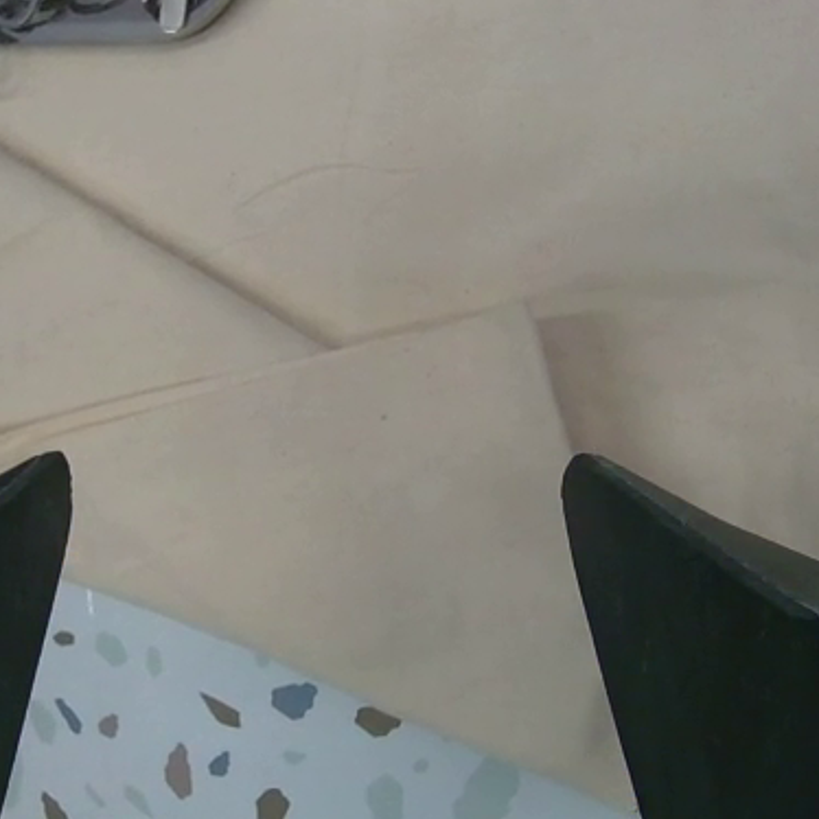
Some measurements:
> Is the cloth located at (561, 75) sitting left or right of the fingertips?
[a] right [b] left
[a]
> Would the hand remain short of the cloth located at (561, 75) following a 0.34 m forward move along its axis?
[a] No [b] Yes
[a]
